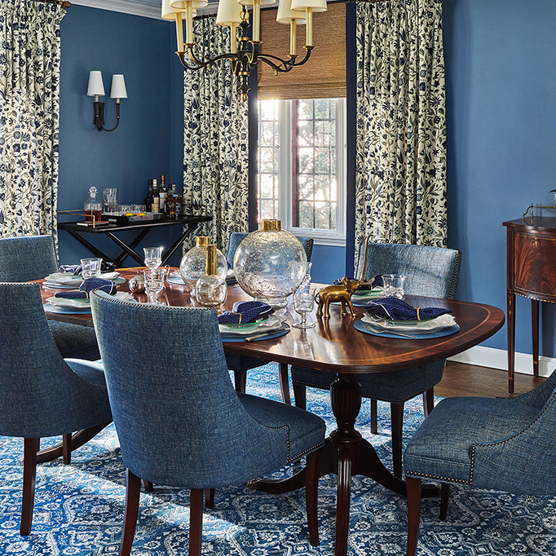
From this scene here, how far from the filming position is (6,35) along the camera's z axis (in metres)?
4.63

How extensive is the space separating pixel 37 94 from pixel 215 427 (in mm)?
3530

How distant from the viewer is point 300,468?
3.06m

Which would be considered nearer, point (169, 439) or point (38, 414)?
point (169, 439)

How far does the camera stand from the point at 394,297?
277 cm

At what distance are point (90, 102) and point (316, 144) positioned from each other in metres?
1.70

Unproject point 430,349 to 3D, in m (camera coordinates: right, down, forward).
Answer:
(0.47, 0.22, 2.22)

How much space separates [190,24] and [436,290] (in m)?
1.55

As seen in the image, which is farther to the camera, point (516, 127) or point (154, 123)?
point (154, 123)

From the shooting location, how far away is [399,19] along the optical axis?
15.3 feet

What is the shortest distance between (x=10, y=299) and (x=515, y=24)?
3.49 meters

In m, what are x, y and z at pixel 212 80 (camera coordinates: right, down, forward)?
(-0.50, -1.50, 5.48)

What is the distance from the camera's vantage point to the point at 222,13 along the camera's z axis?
2924 millimetres

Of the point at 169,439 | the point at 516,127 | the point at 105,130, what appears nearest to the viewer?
the point at 169,439

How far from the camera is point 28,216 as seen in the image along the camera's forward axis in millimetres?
4793

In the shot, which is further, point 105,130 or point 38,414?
point 105,130

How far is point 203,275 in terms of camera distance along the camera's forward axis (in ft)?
9.83

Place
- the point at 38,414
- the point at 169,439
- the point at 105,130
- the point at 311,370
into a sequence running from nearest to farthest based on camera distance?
the point at 169,439, the point at 38,414, the point at 311,370, the point at 105,130

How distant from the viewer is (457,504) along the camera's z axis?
2.73m

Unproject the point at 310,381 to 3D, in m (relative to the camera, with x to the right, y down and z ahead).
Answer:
(0.14, 0.44, 3.06)

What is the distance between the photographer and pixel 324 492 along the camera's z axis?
9.32 feet

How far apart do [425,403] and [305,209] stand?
2.64 metres

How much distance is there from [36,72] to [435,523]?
381 centimetres
